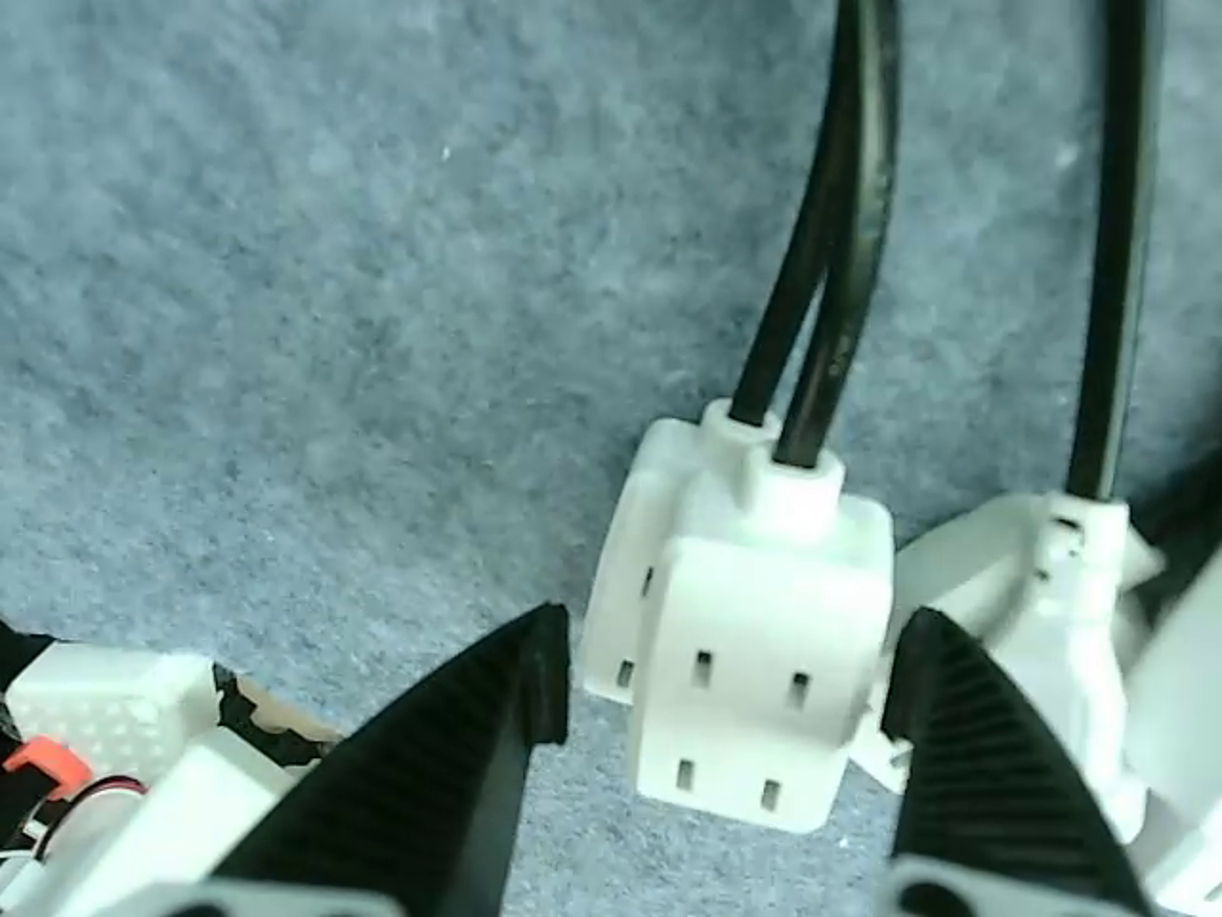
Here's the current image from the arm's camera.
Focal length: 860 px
### Teleop here, how wide is the plug near (770,587) so I can set the jaws, in mm? A rough figure will do. Return JSON.
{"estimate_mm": 32}

